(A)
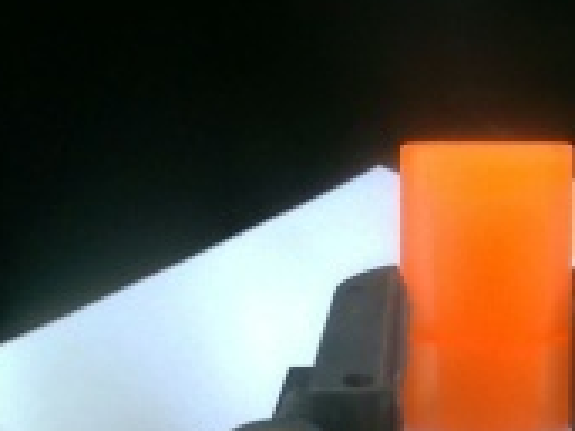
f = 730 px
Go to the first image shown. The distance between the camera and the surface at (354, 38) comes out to 908 mm.
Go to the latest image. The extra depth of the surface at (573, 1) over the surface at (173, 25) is 292 mm.
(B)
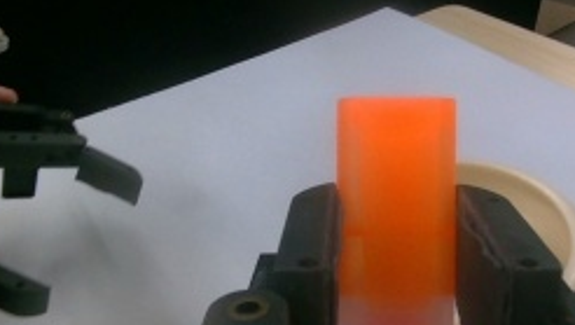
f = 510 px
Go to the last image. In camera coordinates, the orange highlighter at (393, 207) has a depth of 82 mm.
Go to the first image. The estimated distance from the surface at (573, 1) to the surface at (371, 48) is 389 mm.
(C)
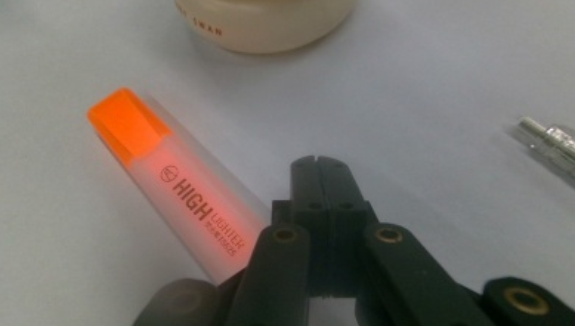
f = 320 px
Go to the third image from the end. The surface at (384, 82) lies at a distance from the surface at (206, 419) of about 663 mm.
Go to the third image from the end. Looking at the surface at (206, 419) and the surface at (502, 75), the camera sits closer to the surface at (206, 419).
